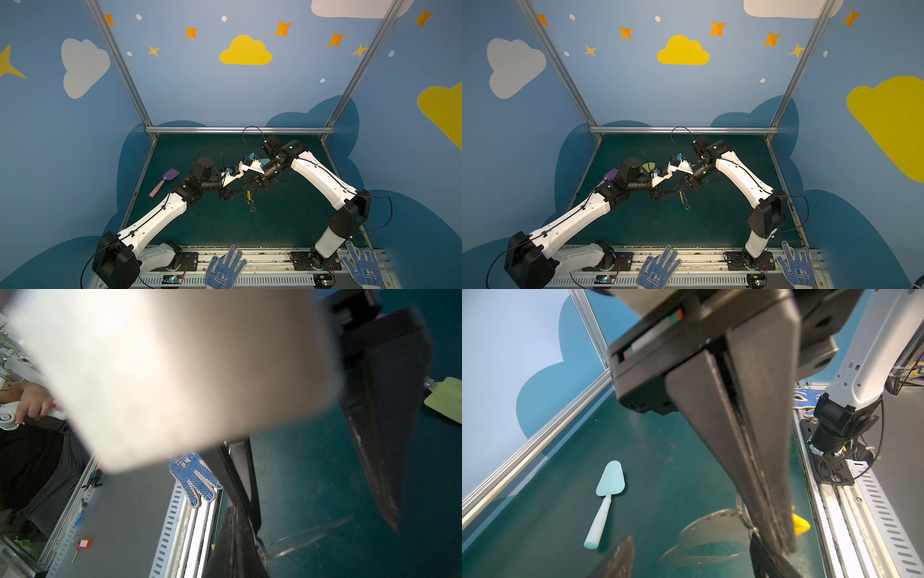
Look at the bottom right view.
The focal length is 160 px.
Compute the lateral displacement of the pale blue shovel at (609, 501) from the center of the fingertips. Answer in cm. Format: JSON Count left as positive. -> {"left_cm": 18.3}
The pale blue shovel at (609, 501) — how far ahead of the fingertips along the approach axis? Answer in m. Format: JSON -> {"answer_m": 0.232}
